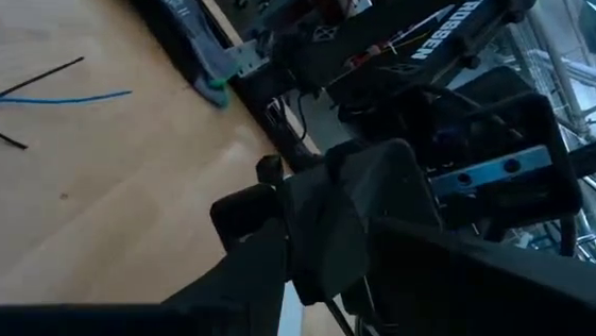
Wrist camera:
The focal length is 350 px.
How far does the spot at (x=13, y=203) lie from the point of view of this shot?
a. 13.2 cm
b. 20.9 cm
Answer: b. 20.9 cm
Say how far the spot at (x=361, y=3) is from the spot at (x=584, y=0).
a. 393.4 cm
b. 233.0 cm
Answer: b. 233.0 cm
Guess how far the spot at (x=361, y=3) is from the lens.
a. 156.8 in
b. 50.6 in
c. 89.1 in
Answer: c. 89.1 in
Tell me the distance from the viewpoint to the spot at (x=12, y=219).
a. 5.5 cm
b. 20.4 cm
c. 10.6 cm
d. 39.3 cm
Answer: b. 20.4 cm
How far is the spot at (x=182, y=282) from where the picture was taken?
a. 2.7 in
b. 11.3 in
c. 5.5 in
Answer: b. 11.3 in
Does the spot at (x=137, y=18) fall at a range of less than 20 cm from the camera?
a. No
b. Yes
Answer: a. No
